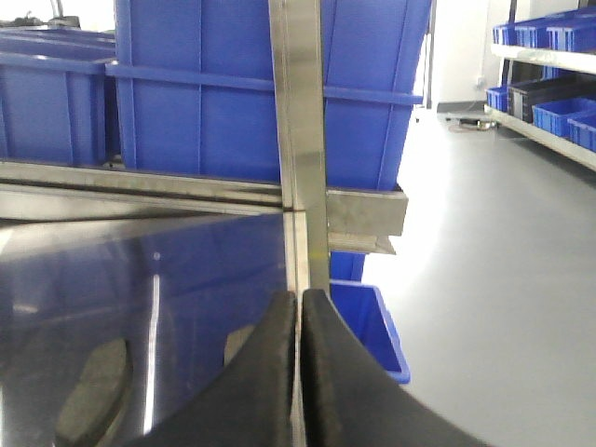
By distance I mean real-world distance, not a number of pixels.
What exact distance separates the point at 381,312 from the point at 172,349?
0.918m

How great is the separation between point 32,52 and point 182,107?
1.093 feet

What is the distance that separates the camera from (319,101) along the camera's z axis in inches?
23.95

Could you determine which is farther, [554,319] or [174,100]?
[554,319]

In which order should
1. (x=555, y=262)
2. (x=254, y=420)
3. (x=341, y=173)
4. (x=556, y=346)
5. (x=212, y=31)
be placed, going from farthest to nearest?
(x=555, y=262)
(x=556, y=346)
(x=341, y=173)
(x=212, y=31)
(x=254, y=420)

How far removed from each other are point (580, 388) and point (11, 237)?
165.4 cm

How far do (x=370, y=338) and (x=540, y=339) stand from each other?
2.773 feet

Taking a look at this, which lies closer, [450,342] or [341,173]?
[341,173]

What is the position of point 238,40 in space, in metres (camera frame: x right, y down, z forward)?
(-0.089, -0.244, 0.670)

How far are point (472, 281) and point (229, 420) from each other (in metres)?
2.213

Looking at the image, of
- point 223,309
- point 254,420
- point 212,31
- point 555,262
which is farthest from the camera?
point 555,262

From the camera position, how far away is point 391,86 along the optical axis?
0.707 meters

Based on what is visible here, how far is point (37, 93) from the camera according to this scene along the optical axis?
0.700m

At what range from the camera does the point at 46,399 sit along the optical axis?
34.4 centimetres

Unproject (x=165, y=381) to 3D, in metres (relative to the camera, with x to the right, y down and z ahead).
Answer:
(-0.104, 0.132, 0.357)

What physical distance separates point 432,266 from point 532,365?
701mm

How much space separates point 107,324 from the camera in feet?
1.409

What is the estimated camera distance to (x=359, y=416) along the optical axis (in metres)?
0.065

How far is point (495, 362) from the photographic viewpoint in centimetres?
163.5

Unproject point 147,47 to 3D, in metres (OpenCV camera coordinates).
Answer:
(-0.223, -0.236, 0.676)

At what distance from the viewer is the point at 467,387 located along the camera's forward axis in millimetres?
1531

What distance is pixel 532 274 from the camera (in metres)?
2.153

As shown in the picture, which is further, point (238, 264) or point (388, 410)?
point (238, 264)
